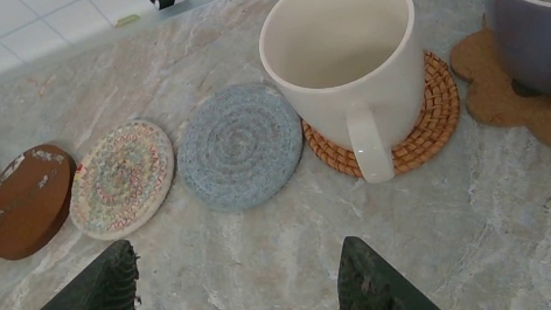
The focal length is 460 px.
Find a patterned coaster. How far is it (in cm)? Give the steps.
Location: (123, 178)
Edge pixels: (80, 228), (165, 135)
Apparent span = sqrt((165 - 80)^2 + (228 - 135)^2) = 126 px
True span: about 10.4 cm
Distance from the camera = focal length * true span / apparent span = 460 * 10.4 / 126 = 38.0 cm
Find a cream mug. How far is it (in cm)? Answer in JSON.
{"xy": [341, 52], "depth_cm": 29.6}
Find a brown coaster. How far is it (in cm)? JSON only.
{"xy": [499, 102], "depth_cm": 27.9}
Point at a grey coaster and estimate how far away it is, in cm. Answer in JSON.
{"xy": [239, 153], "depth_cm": 34.8}
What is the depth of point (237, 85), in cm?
38.6
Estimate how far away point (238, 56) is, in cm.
41.3
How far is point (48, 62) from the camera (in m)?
0.586
